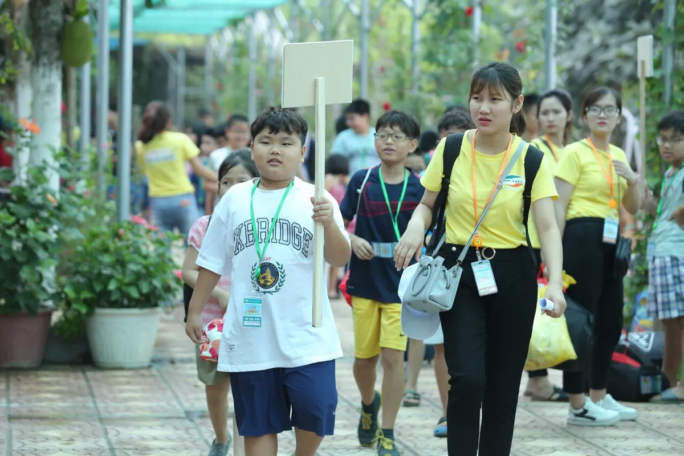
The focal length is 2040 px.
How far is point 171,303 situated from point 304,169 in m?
9.20

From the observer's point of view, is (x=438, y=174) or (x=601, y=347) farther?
(x=601, y=347)

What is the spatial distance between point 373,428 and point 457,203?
2.97 meters

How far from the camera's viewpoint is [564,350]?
1041cm

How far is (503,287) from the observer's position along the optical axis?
771 cm

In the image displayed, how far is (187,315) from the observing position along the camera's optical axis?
816cm

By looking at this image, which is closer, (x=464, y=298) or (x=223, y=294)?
(x=464, y=298)

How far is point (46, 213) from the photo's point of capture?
13.8 m

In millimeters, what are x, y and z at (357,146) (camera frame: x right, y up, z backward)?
(152, 824, -20531)

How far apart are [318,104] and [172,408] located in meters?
5.11

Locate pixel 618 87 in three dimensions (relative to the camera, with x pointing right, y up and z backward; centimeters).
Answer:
(373, 190, -2750)

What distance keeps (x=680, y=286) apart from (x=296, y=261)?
5.47 meters

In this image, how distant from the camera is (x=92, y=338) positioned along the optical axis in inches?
571

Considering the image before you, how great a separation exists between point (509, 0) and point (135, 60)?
67.2ft

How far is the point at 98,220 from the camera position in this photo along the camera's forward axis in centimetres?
1563

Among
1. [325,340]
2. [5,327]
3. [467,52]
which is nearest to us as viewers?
[325,340]

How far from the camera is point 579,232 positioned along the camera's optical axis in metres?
11.3

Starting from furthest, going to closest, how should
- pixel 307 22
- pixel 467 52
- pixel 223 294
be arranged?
1. pixel 307 22
2. pixel 467 52
3. pixel 223 294

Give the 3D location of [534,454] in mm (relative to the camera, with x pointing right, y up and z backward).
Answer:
(977, -1147, -10320)

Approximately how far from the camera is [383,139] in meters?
10.6

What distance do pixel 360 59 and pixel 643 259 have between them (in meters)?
13.2

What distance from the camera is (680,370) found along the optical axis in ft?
43.3

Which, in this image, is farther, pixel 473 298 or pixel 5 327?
pixel 5 327
